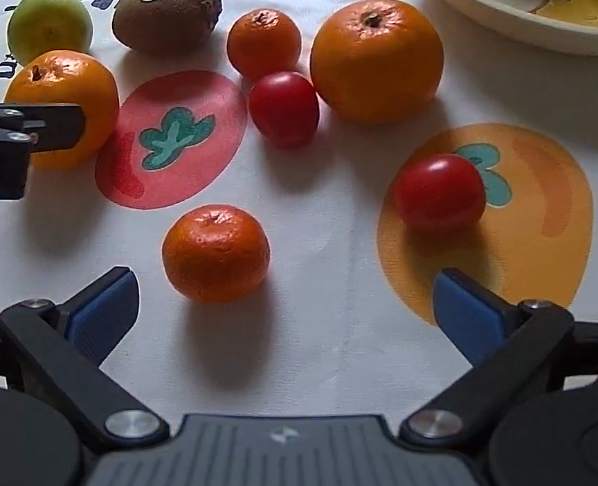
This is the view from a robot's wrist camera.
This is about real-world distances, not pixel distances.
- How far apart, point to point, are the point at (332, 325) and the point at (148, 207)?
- 3.9 in
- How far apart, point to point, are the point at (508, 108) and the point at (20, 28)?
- 10.4 in
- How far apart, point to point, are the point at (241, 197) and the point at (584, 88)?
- 6.7 in
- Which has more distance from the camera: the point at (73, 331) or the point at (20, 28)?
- the point at (20, 28)
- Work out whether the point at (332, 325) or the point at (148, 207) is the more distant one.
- the point at (148, 207)
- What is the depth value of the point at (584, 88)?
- 8.4 in
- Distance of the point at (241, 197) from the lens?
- 8.6 in
